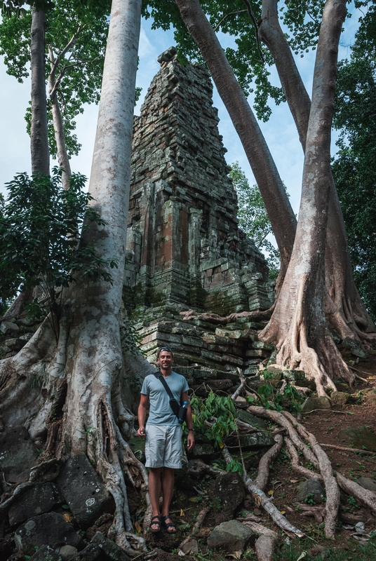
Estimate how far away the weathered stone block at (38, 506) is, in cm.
290.2
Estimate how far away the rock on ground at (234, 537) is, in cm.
264.6
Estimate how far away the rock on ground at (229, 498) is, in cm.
304.7
